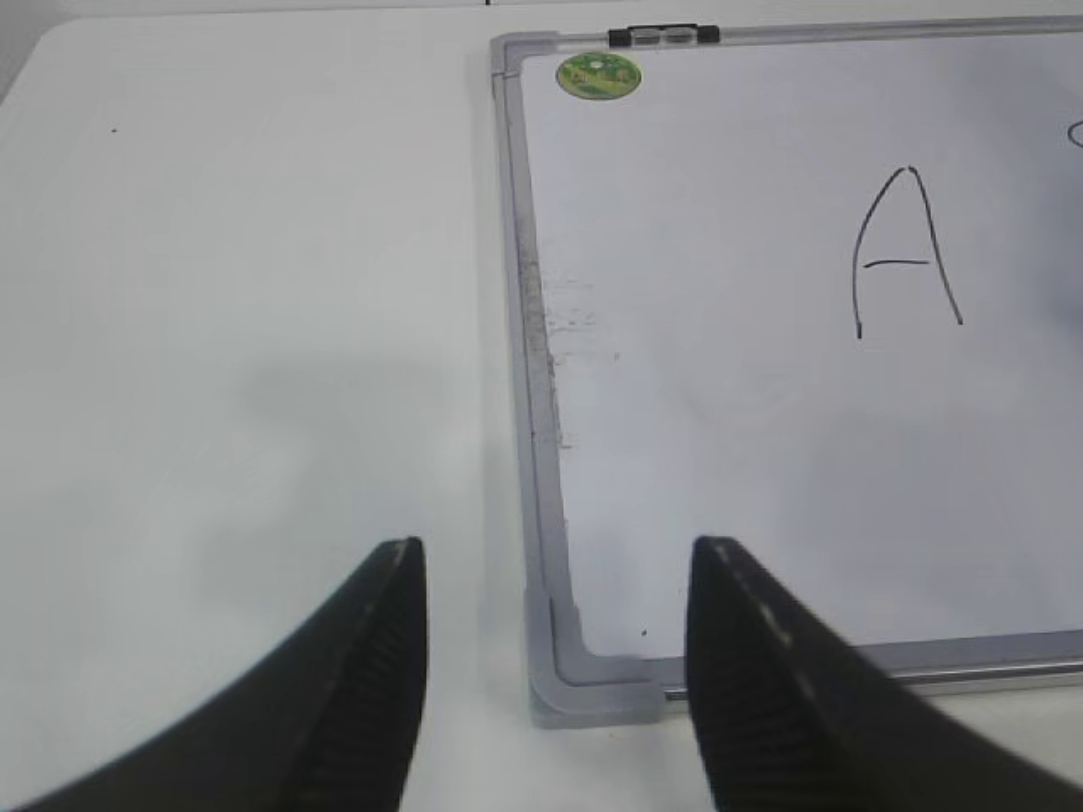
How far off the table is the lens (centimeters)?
It's 30.7 cm up.
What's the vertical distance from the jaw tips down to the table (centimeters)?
The drop is 19.3 cm.
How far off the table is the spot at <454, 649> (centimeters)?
It's 0.0 cm up.
